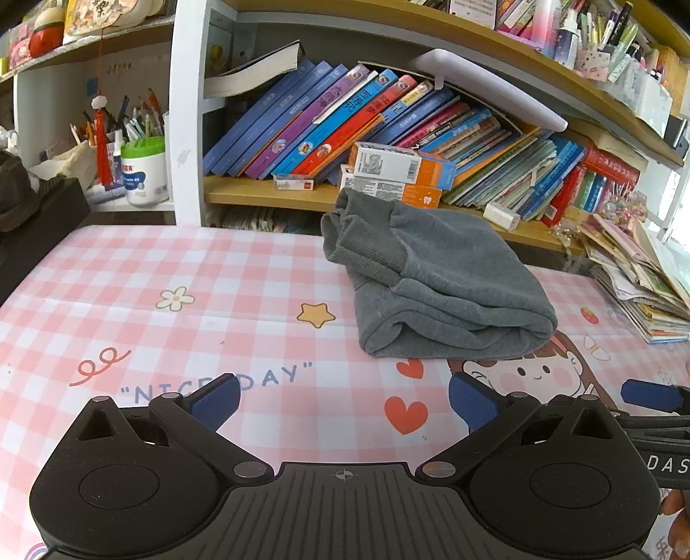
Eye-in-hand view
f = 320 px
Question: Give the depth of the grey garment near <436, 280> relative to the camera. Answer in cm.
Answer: 24.1 cm.

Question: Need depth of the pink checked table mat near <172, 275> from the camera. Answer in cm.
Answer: 31.4 cm.

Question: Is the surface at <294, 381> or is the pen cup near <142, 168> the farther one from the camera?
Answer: The pen cup near <142, 168>.

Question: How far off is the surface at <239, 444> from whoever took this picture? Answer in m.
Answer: 0.190 m.

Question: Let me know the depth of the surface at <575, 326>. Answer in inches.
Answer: 14.0 in.

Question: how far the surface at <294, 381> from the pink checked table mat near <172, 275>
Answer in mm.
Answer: 189 mm.

